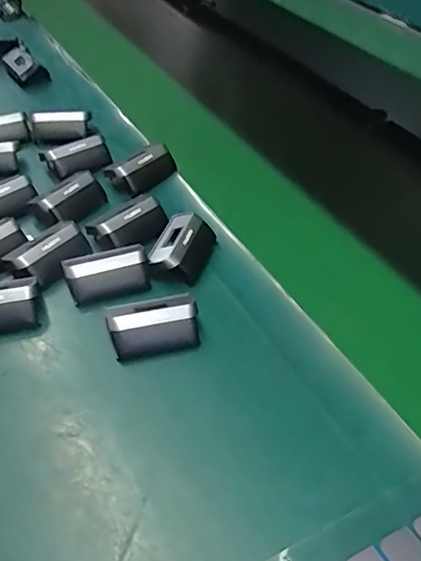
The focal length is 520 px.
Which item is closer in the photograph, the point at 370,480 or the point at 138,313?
the point at 370,480

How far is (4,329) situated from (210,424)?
7.57 inches

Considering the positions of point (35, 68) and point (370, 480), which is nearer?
point (370, 480)

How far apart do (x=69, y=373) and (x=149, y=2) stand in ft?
4.322

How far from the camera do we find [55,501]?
321 mm

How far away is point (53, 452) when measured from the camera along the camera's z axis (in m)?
0.348

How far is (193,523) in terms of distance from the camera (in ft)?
1.034

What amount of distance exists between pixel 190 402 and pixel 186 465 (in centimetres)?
5.1

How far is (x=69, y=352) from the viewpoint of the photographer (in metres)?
0.421

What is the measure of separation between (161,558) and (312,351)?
196 mm

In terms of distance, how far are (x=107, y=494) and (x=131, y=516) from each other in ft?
0.074

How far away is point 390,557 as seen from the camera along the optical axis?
0.995 ft

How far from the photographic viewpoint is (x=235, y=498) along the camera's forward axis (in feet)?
1.080

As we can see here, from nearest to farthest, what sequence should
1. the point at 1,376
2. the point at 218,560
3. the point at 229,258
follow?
1. the point at 218,560
2. the point at 1,376
3. the point at 229,258

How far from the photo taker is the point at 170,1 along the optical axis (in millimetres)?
1429

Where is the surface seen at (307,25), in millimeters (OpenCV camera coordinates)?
(206, -544, 1208)

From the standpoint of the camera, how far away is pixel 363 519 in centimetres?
32.0

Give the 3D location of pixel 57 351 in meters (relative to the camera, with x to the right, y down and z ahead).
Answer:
(-0.125, 0.059, 0.421)

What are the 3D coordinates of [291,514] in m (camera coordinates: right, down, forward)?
(0.052, 0.149, 0.323)

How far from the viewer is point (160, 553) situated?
0.986 ft

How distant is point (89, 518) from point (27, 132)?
1.659ft

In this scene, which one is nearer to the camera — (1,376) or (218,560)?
(218,560)

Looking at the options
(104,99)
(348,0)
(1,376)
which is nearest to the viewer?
(1,376)
